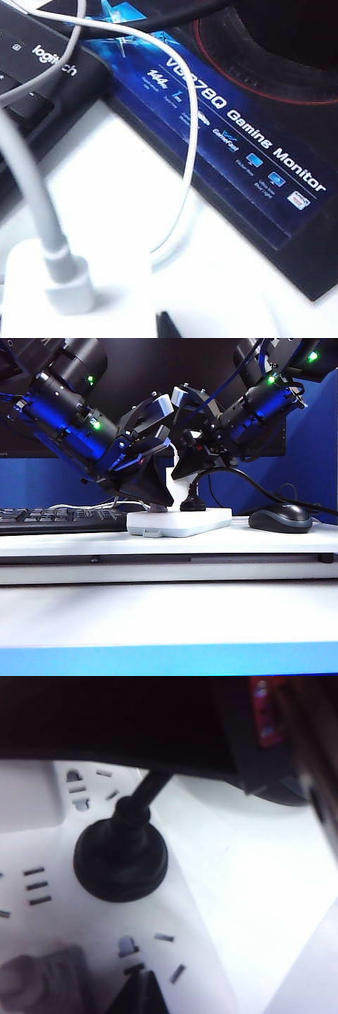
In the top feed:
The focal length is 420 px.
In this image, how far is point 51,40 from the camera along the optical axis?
0.218 meters

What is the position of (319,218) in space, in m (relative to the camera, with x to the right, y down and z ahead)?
(0.069, 0.023, 0.203)

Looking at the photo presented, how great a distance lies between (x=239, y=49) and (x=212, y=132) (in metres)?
0.065

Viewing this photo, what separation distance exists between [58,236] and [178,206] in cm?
12.5

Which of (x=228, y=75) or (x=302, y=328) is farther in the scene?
(x=228, y=75)

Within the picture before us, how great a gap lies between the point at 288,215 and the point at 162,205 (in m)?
0.058

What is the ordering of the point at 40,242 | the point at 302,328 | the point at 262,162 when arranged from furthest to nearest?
the point at 262,162 → the point at 302,328 → the point at 40,242

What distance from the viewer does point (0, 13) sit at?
22.2cm

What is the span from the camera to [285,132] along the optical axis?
0.225m

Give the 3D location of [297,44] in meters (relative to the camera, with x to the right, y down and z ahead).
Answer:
(0.072, -0.070, 0.244)

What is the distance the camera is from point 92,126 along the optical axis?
0.226m

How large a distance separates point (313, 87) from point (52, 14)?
154 mm

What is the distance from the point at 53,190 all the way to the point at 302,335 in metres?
0.128

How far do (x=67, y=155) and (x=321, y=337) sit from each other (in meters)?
0.142

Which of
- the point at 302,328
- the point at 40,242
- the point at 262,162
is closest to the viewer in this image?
the point at 40,242

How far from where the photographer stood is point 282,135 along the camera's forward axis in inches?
8.82

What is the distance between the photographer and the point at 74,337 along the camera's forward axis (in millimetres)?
86

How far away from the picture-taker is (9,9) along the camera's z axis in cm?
22.4

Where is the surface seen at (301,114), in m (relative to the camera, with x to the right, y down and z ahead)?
(0.071, -0.029, 0.233)

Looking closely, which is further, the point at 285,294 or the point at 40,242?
the point at 285,294

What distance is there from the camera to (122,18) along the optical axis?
25.9 cm

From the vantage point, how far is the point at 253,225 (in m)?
0.197

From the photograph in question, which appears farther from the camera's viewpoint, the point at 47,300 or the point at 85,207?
the point at 85,207
